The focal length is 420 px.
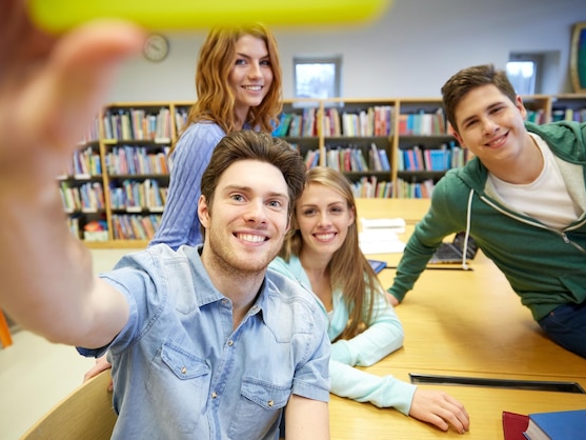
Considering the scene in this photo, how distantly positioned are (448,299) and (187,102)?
3690 millimetres

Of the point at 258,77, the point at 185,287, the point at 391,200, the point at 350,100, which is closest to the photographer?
the point at 185,287

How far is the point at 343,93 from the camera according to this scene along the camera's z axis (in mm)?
4786

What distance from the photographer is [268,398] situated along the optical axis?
0.88 metres

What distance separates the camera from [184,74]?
479cm

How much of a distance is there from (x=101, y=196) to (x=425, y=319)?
426 centimetres

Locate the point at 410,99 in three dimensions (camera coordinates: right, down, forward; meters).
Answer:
(1.24, -1.27, 4.43)

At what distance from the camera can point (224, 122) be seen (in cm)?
125

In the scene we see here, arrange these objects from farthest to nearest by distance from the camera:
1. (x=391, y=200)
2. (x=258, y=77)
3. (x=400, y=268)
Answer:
(x=391, y=200) > (x=400, y=268) > (x=258, y=77)

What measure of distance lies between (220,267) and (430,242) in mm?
972

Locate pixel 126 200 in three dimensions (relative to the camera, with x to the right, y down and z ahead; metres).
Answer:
(-1.92, -0.23, 4.76)

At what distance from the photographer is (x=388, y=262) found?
6.66ft

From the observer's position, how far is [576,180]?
1304 millimetres

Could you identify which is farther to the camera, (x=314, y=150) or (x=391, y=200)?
(x=314, y=150)

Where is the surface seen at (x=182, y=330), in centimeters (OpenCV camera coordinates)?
(-22, 21, 81)

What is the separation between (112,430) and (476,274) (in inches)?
62.8

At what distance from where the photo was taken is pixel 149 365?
0.78m

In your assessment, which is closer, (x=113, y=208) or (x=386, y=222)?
(x=386, y=222)

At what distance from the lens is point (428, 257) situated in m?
1.62

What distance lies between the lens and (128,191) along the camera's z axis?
471cm

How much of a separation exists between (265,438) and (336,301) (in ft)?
1.77

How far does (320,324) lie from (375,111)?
3902 mm

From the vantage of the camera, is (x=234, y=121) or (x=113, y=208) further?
(x=113, y=208)
